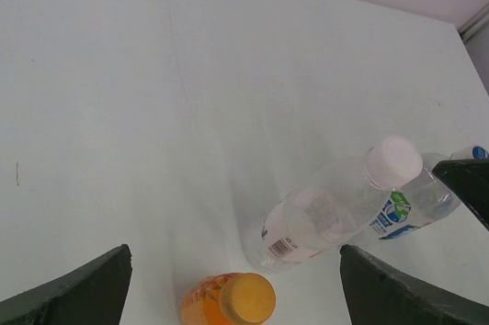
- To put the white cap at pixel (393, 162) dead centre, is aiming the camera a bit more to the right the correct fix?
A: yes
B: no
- A: yes
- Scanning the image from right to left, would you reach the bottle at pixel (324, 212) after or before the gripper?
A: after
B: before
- B: before
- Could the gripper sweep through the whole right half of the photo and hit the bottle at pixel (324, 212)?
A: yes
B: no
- A: yes
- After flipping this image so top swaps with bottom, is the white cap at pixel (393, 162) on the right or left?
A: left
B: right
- B: right
